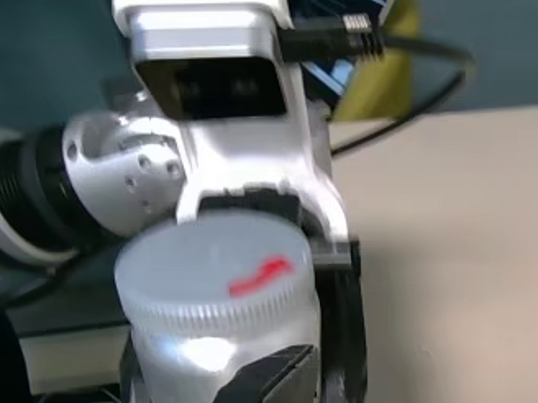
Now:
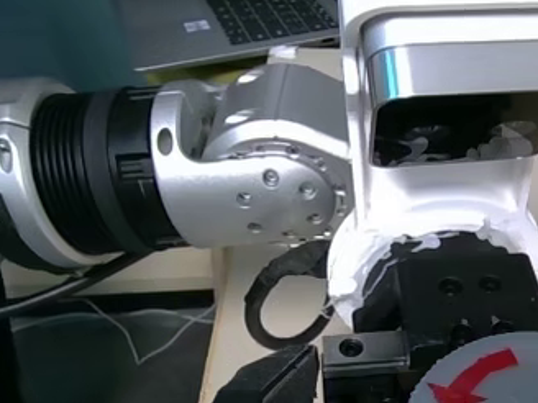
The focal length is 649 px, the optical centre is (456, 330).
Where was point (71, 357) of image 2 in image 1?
out of view
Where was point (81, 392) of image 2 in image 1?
out of view
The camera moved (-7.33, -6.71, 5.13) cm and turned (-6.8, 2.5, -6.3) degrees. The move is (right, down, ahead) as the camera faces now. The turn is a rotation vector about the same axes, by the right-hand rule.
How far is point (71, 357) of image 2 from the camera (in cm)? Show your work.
In image 1: out of view, so can't triangulate
Estimated depth ≈ 126.2 cm
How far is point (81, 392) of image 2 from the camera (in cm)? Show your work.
In image 1: out of view, so can't triangulate
Estimated depth ≈ 120.6 cm
